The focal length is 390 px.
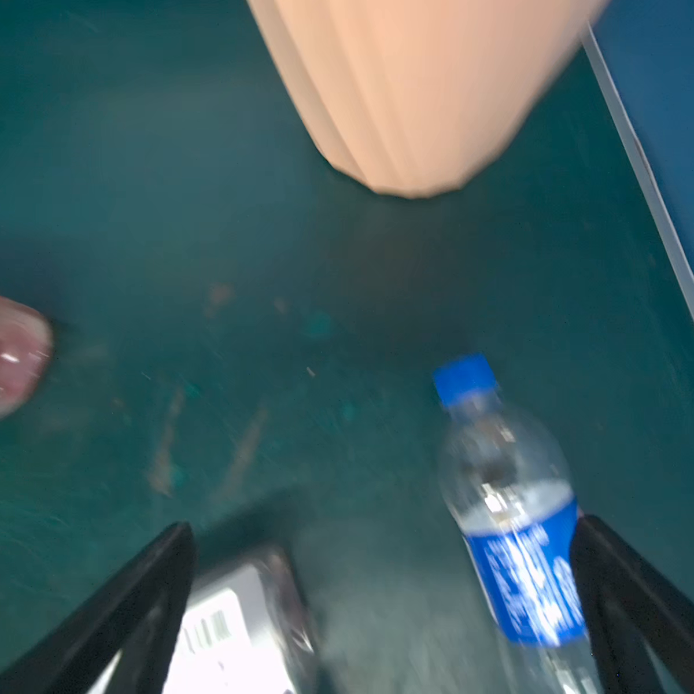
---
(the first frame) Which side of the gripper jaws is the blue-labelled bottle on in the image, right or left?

right

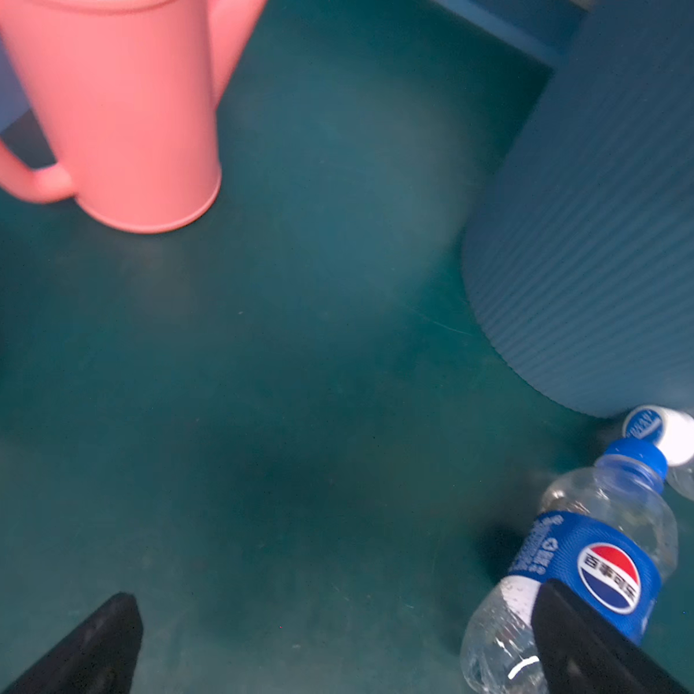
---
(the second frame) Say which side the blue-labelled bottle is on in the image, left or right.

right

